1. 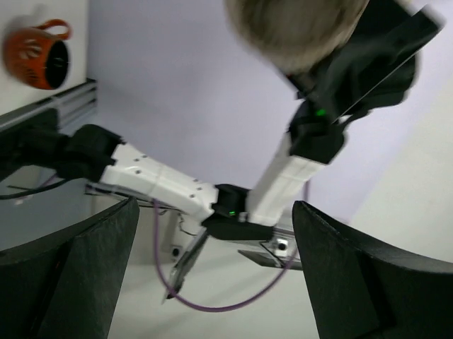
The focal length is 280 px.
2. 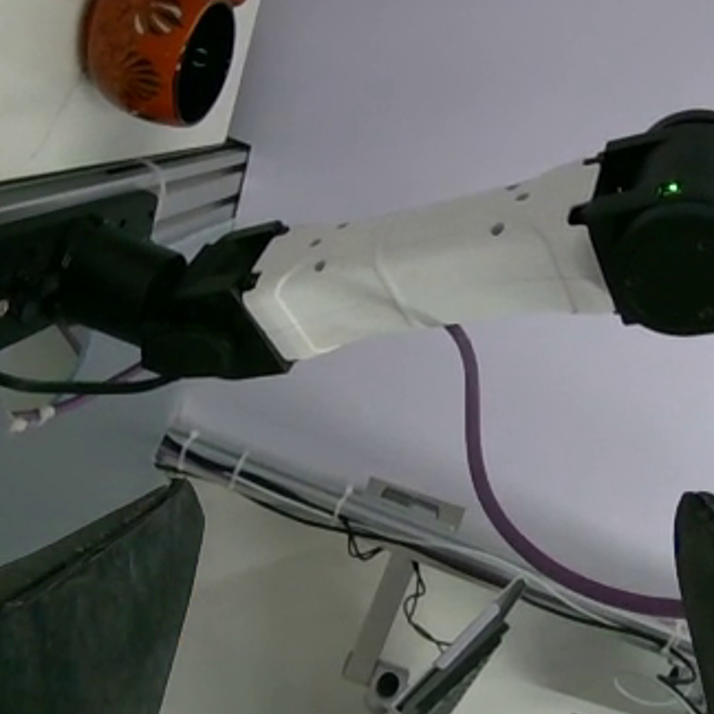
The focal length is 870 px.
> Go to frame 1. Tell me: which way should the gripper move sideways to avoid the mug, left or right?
right
